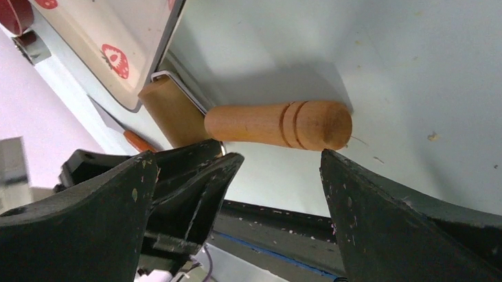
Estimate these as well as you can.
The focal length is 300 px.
[request] Work out how far the gripper fingertips are from the wooden roller. In millimetres, please.
[reply] 37
